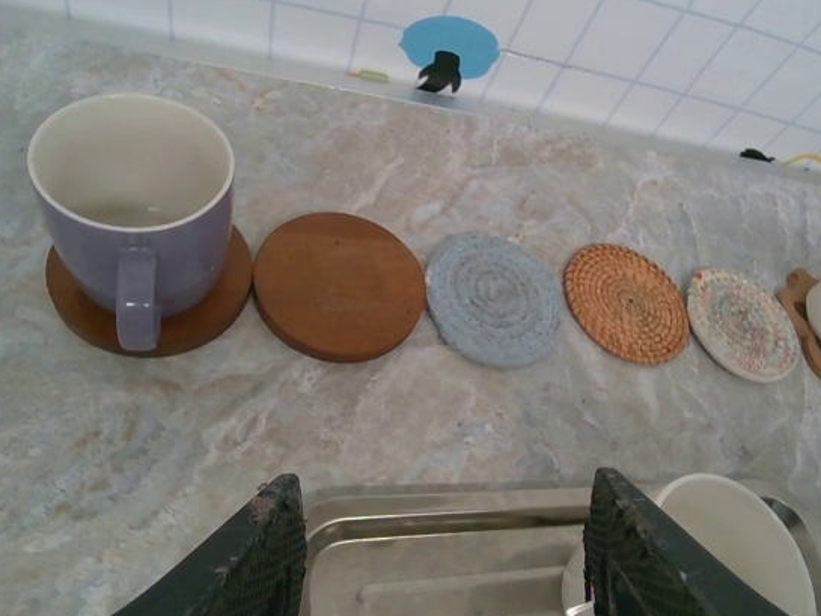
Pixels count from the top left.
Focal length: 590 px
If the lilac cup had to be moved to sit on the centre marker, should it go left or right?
Right
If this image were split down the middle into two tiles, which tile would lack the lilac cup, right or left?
Right
